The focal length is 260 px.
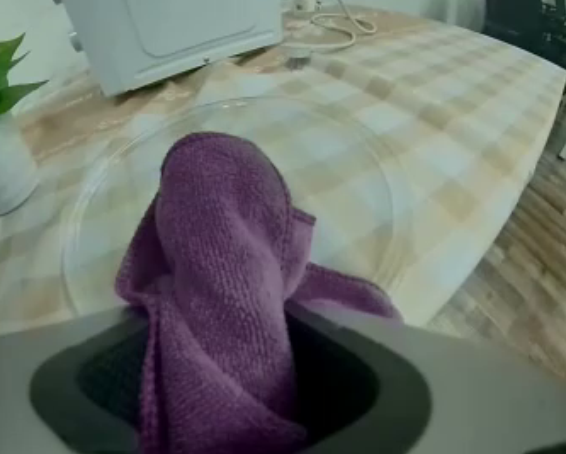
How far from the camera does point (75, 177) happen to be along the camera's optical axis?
0.205 m

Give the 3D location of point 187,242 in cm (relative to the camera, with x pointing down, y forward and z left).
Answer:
(0.6, 8.5, 3.2)

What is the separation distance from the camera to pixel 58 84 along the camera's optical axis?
42.8 centimetres

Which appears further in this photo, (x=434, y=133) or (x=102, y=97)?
(x=102, y=97)

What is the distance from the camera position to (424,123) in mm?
226

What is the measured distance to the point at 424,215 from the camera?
0.544 feet

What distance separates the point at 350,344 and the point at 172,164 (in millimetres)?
87

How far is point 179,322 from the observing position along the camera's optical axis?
8.3cm

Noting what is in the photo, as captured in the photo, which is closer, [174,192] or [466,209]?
[174,192]

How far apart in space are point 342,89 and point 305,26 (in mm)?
330

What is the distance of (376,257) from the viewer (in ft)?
0.493

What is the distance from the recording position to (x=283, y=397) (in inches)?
3.23

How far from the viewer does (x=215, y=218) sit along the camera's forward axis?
87mm

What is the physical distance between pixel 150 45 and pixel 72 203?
23.9 cm

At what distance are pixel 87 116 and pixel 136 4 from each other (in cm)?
18.2

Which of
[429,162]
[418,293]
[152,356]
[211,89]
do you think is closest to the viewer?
[152,356]

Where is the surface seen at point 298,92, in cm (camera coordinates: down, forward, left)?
(-15.2, 27.1, -2.2)

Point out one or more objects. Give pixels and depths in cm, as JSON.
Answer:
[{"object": "bunched purple cloth", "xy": [213, 293], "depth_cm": 8.2}, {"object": "plate", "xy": [366, 172], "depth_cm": 19.0}]
